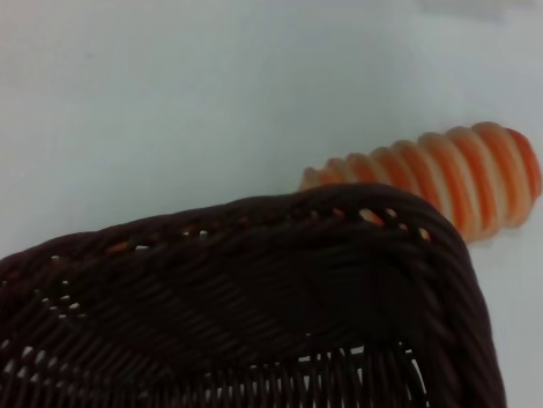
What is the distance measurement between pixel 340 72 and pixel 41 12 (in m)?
0.17

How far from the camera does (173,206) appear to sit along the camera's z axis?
0.36m

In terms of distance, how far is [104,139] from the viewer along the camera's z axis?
14.29 inches

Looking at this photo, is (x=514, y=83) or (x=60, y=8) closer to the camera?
(x=60, y=8)

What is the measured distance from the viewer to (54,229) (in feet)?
1.11

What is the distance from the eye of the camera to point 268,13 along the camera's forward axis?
420 mm

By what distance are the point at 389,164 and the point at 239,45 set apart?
4.48 inches

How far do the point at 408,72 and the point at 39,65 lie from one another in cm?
21.3

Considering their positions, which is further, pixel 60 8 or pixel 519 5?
pixel 519 5

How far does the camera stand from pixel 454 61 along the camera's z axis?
0.45 m

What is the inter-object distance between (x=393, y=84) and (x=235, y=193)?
0.13m

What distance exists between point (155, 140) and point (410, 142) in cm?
13.9

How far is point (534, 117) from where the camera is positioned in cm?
44.5

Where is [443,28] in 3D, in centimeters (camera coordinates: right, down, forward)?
(11.1, -11.4, 45.3)

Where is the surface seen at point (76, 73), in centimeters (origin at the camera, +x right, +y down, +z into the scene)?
(-10.2, -6.8, 37.3)

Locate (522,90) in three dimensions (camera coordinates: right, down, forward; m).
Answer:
(0.163, -0.073, 0.451)

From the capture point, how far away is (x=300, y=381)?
1.056ft

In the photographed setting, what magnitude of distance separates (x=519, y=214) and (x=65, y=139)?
0.25m

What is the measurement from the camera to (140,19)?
0.40 metres

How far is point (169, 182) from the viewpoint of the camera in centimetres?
36.3

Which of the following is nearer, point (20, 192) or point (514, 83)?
point (20, 192)
